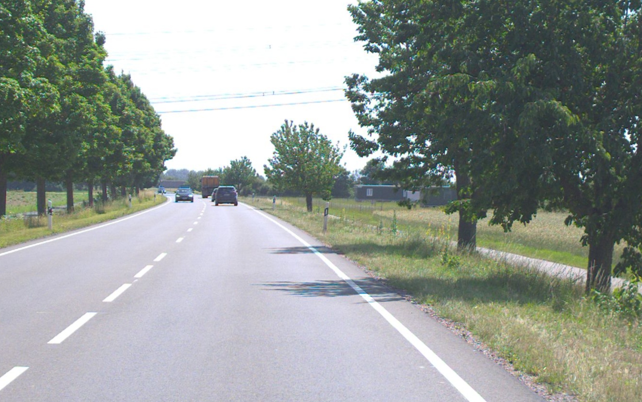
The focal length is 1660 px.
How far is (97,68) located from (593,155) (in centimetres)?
4075

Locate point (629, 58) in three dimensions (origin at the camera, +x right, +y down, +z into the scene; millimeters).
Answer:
(4723, -2157, 25475)

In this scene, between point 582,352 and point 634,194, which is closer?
point 582,352

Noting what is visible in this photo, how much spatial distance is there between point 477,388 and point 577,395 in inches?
29.9

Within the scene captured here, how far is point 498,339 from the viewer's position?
54.9 ft

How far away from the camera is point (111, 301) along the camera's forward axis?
21550mm

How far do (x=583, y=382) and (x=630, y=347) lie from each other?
4.32 metres

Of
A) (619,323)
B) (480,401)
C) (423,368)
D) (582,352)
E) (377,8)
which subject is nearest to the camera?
(480,401)

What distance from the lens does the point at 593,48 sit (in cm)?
2650

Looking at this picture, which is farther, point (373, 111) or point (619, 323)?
point (373, 111)

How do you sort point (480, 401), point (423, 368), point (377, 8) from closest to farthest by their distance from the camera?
point (480, 401) < point (423, 368) < point (377, 8)

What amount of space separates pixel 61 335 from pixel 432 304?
6467mm

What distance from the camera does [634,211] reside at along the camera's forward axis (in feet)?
86.6

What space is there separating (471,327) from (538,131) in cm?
739

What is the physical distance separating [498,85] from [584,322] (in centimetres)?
490

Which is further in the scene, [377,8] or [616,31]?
[377,8]

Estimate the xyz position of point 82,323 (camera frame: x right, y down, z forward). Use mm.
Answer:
(-2588, 1320, 17896)

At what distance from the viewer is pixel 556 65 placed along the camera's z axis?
2637 cm

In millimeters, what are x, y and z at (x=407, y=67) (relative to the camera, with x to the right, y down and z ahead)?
(2140, -3269, 40795)

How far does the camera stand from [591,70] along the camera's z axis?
25534mm

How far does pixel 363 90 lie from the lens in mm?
44132

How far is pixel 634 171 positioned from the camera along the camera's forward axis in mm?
25364

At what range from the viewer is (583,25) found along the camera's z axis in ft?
83.7
